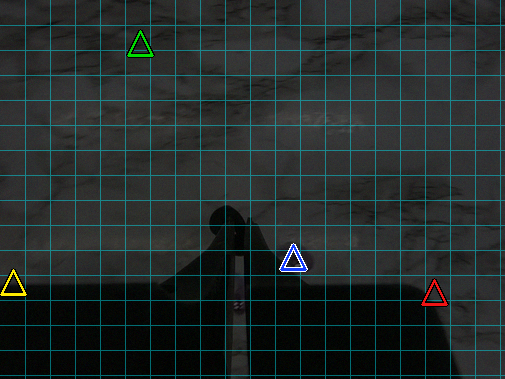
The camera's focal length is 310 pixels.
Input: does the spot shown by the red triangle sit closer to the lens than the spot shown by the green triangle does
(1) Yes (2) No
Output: (2) No
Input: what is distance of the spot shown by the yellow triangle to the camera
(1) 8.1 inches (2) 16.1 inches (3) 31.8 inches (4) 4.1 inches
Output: (1) 8.1 inches
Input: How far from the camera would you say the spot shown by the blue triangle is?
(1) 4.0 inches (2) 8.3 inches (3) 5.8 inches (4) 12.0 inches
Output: (2) 8.3 inches
